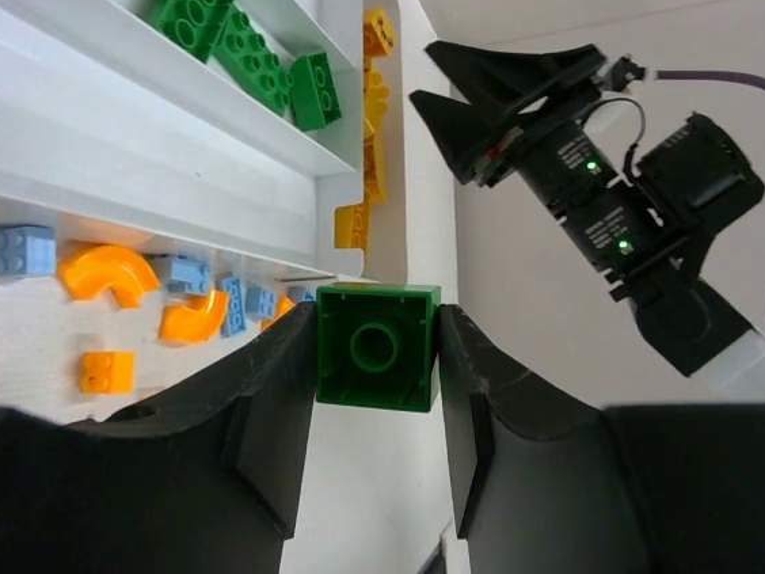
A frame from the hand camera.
Input: If the green brick seen at (375, 350) started tipping sideways toward the small light blue brick seen at (22, 249), which side of the green brick seen at (375, 350), right or left as the camera sees it, would need a brace?
Output: left
Input: Keeping the small light blue brick seen at (22, 249) visible while masking the green brick seen at (375, 350), from which side of the image should a card slide in: left or right?
Output: right
